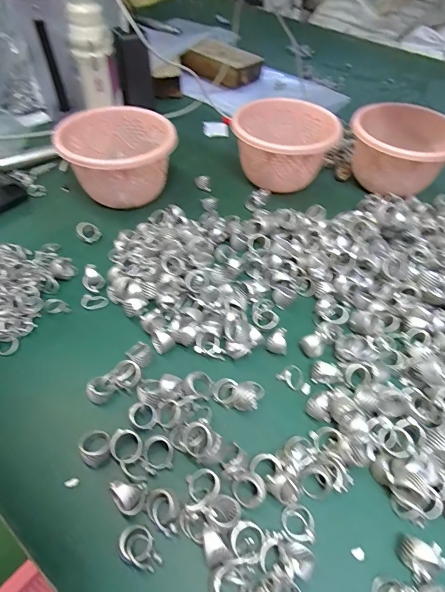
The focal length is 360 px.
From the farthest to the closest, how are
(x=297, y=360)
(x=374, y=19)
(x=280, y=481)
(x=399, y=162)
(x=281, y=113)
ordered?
(x=374, y=19)
(x=281, y=113)
(x=399, y=162)
(x=297, y=360)
(x=280, y=481)

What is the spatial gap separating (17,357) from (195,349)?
17.4 cm

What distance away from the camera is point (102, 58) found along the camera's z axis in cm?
60.1

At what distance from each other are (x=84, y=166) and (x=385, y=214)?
35.5 cm

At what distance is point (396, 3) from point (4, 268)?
1.85 metres

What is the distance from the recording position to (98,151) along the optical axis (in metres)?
0.53

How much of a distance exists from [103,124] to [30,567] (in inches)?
20.05

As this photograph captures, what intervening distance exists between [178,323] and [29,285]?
6.58 inches

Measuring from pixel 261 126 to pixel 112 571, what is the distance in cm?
57.1

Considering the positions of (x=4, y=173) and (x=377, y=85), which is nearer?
(x=4, y=173)

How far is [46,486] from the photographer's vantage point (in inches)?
11.03

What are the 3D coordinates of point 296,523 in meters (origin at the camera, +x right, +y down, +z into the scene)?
(0.055, 0.170, 0.266)

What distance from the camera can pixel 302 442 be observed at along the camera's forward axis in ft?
0.97

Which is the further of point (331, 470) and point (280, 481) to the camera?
point (331, 470)

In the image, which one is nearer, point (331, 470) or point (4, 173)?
point (331, 470)

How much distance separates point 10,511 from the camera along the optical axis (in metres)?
0.27

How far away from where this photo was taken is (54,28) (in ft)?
1.87

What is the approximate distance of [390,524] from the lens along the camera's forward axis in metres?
0.27

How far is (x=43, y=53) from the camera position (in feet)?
2.00

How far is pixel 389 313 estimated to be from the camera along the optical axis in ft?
1.26

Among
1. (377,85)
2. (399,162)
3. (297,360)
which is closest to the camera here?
(297,360)

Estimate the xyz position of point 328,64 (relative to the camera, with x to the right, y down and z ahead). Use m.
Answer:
(0.257, -0.560, 0.886)

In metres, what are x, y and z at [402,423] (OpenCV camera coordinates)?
(0.155, 0.110, 0.308)
